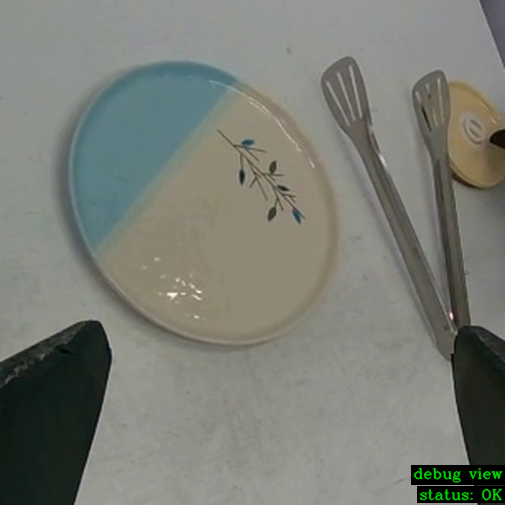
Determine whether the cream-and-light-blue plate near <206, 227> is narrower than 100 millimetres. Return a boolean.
False
